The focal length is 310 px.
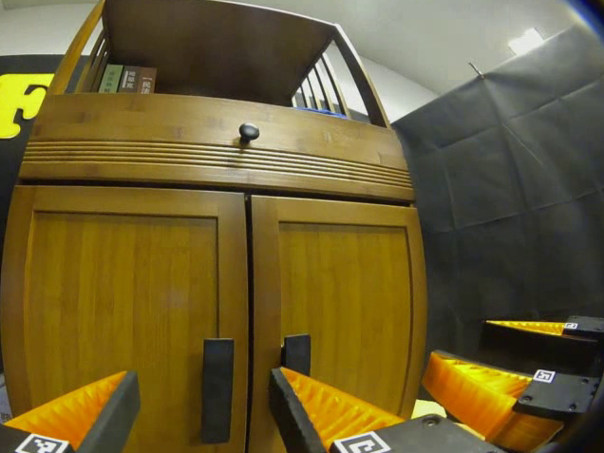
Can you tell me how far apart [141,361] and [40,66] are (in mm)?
1132

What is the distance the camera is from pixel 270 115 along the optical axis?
415 millimetres

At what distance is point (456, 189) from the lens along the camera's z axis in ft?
3.78

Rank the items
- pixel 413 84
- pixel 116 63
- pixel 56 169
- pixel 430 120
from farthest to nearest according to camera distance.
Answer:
pixel 413 84
pixel 430 120
pixel 116 63
pixel 56 169

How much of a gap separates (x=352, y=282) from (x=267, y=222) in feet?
0.49

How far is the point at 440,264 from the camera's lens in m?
1.15

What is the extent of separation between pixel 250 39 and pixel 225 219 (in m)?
0.64

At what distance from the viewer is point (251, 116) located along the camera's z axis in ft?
1.32

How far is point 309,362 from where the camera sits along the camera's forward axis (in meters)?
0.31

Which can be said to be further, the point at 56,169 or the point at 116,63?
the point at 116,63

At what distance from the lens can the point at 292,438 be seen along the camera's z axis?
9.5 cm

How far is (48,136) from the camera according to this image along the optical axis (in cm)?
26.4

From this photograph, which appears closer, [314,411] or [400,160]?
[314,411]

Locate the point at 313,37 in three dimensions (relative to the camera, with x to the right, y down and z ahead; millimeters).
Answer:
(81, -572, 686)

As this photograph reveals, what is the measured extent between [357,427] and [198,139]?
372 millimetres

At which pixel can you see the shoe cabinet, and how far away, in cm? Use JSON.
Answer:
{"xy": [219, 262], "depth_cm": 32.7}

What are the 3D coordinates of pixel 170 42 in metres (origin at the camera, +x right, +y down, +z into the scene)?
(-0.296, -0.560, 0.609)

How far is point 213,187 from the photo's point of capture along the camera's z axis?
354 mm
